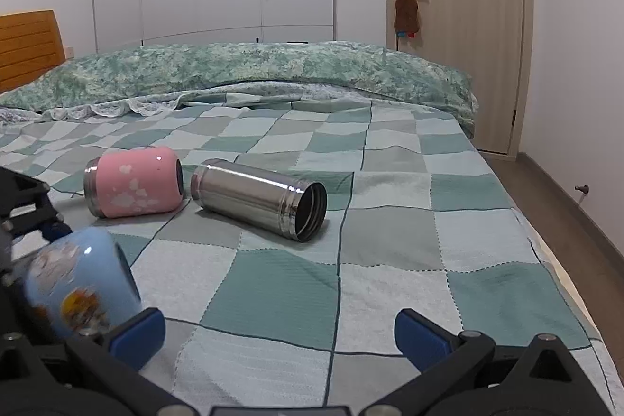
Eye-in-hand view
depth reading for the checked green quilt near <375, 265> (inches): 12.1
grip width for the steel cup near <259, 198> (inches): 2.4
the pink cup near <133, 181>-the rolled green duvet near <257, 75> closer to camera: pink cup
